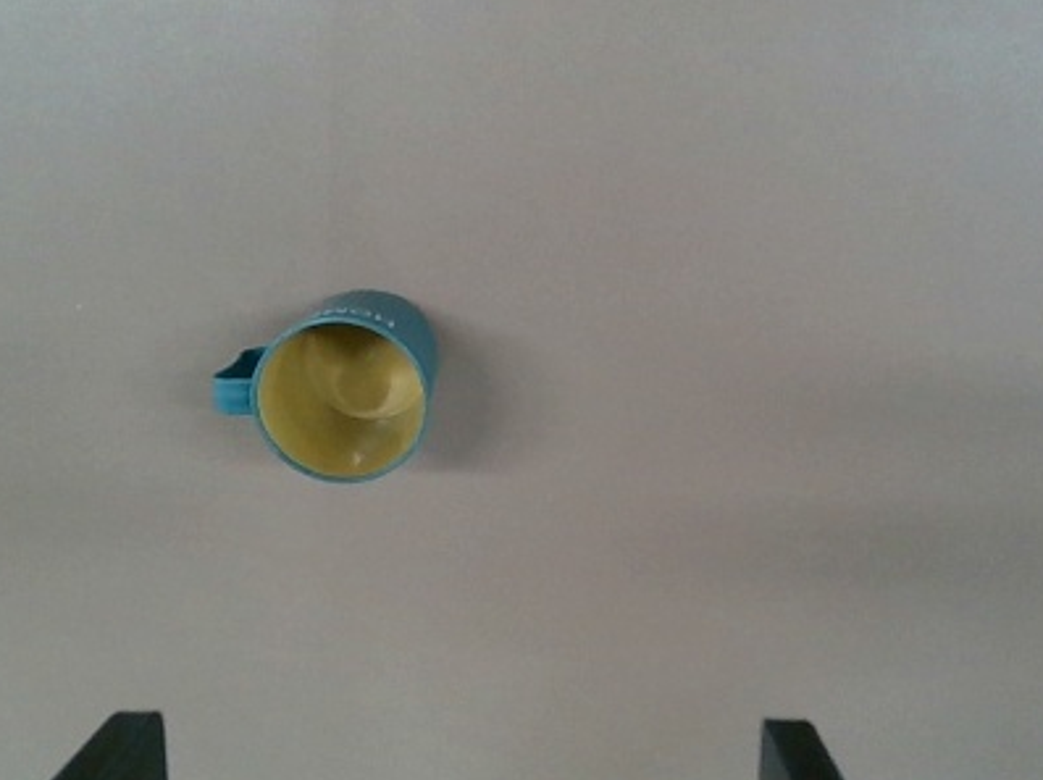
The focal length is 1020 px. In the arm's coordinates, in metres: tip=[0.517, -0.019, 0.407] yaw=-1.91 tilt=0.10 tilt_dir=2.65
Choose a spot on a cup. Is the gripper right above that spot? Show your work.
Cup: pixel (342, 392)
Where the gripper would land: (524, 319)
Error right in the image ~ -0.101 m
Error up in the image ~ -0.038 m
Image right, in the arm's axes = (cos(yaw), sin(yaw)) = (cos(-1.91), sin(-1.91)) = (-0.333, -0.943)
Image up, in the arm's axes = (-sin(yaw), cos(yaw)) = (0.943, -0.333)
Move = error right * image right + error up * image up = -0.101 * (-0.333, -0.943) + (-0.038) * (0.943, -0.333) = (-0.002, 0.108) m
Goal = tip + move = (0.517, -0.019) + (-0.002, 0.108) = (0.515, 0.089) m
Length of the move = sqrt((-0.002)**2 + 0.108**2) = 0.108 m
Lined up (within 0.02 m)? 0.108 >= 0.02, so no
